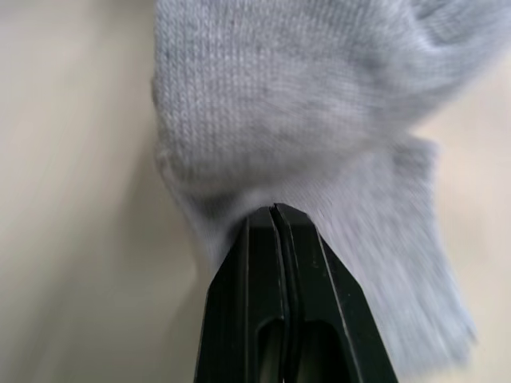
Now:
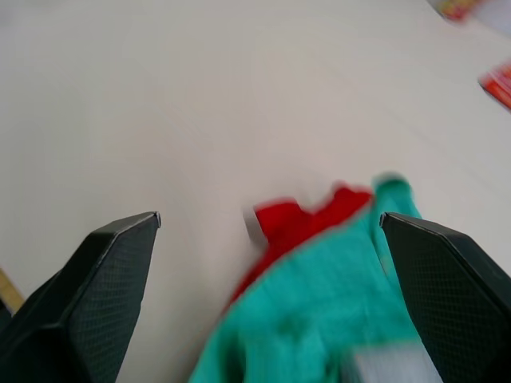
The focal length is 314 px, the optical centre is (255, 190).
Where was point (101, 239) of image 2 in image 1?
on the gripper
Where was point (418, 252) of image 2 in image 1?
on the gripper
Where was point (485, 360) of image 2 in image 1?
on the gripper
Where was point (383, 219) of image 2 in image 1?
on the gripper
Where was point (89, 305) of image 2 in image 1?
on the gripper
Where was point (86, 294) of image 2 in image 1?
on the gripper
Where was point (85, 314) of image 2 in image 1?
on the gripper
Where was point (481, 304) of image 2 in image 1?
on the gripper
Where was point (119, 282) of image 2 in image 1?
on the gripper
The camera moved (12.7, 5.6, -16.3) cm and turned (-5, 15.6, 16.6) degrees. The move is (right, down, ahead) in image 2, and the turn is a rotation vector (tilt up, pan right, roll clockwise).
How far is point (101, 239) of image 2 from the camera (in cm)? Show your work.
In image 1: it moves with the camera, so can't triangulate
Estimated depth ≈ 7.1 cm
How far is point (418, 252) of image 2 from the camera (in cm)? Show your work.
In image 1: it moves with the camera, so can't triangulate
Estimated depth ≈ 8.0 cm
